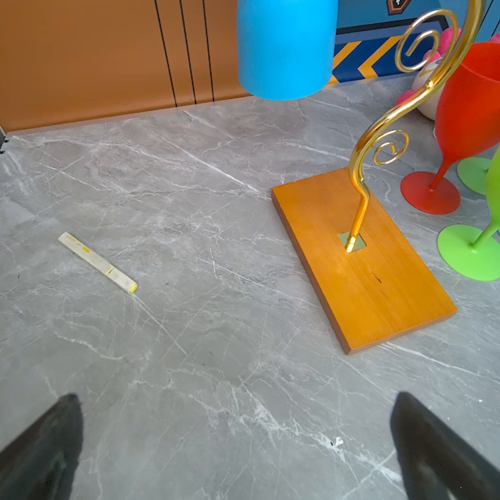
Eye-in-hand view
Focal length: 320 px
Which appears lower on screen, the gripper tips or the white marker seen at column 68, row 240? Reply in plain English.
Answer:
The gripper tips are lower in the photo.
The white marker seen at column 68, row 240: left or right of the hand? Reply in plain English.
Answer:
With the gripper as reference, the white marker seen at column 68, row 240 sits to the left.
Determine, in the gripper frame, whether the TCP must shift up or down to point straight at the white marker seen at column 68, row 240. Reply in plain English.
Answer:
To aim directly at the white marker seen at column 68, row 240, the end effector must shift, in its own frame, down.
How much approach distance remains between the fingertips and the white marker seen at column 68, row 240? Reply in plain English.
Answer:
The remaining forward travel before the fingers are even with the white marker seen at column 68, row 240 is 0.30 m.
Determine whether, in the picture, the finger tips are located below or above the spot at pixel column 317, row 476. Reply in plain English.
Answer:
The finger tips appear above the spot at pixel column 317, row 476 in the picture.
